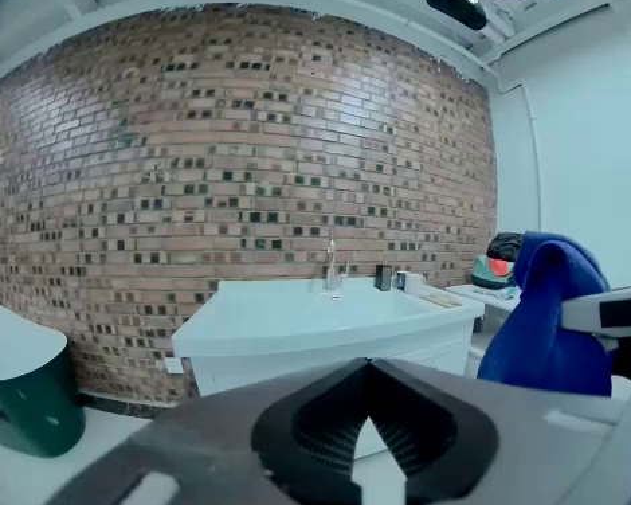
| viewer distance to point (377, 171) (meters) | 1.003 |
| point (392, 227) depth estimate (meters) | 1.042 |
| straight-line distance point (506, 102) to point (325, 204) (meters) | 1.733 |
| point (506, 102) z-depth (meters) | 0.939 |
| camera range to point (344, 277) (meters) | 0.974 |
